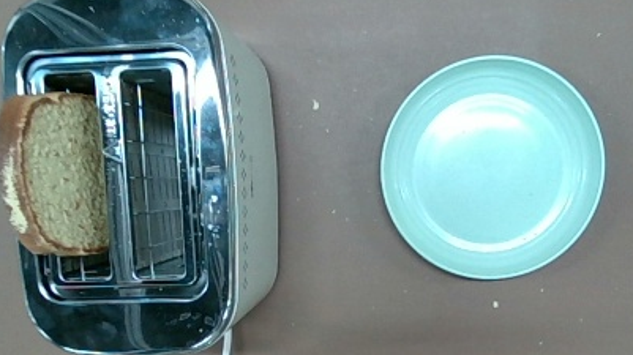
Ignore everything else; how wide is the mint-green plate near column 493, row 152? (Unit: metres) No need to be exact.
0.20 metres.
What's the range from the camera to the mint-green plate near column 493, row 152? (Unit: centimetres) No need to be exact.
56 centimetres.
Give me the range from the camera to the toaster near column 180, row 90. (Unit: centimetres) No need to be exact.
40 centimetres.
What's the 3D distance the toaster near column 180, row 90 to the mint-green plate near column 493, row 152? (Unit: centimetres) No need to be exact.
29 centimetres.
